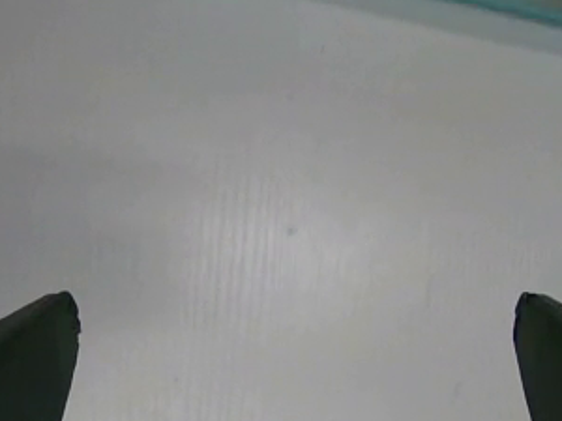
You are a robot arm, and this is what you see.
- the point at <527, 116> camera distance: 371 millimeters
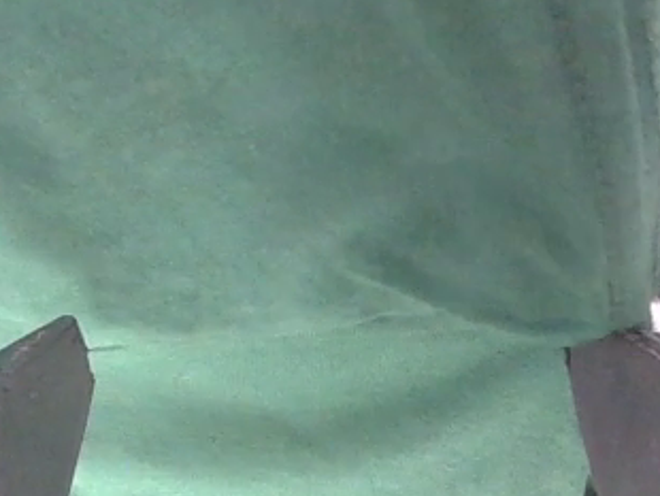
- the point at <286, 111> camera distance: 121 millimeters
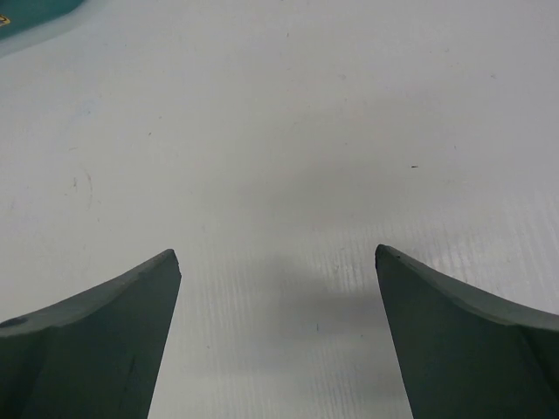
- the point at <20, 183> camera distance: 320 millimeters
